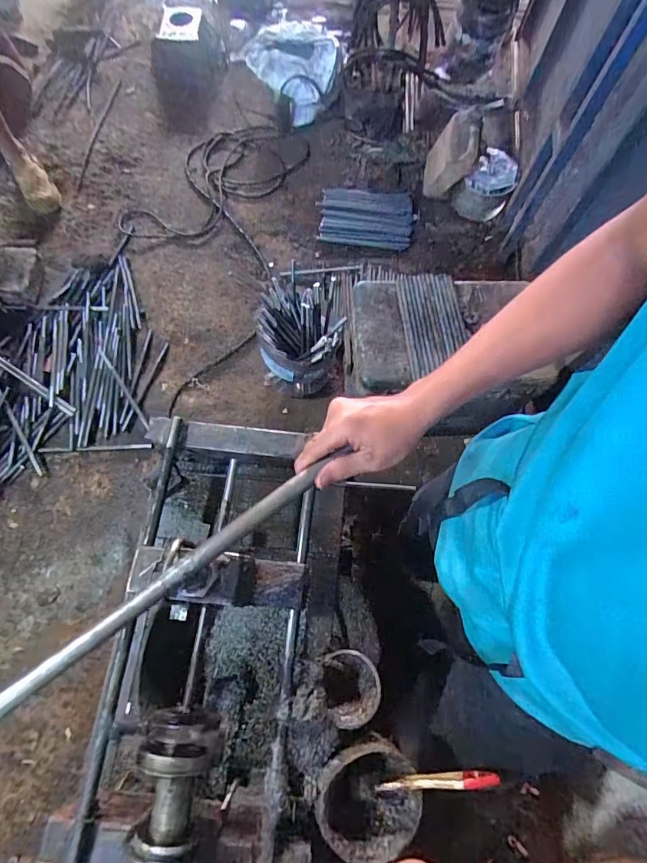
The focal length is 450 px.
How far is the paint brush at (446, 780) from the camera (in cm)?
53.0
